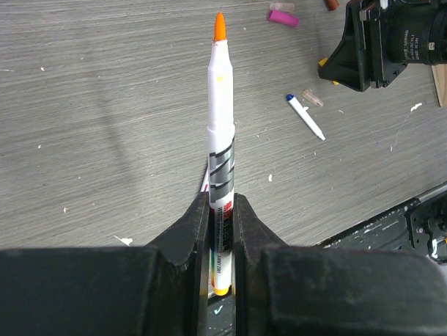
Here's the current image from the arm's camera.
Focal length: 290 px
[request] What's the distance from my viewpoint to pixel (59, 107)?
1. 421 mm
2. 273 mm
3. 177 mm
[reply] 2. 273 mm
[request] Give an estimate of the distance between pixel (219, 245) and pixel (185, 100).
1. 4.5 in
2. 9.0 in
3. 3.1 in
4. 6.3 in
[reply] 2. 9.0 in
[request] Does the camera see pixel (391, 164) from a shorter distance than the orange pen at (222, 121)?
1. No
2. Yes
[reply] 1. No
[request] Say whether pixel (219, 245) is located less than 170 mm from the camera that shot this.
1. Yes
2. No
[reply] 1. Yes
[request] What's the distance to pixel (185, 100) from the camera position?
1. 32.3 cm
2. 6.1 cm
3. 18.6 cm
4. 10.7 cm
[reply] 1. 32.3 cm
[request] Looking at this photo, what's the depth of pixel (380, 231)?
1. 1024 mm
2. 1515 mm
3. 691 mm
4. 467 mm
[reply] 4. 467 mm
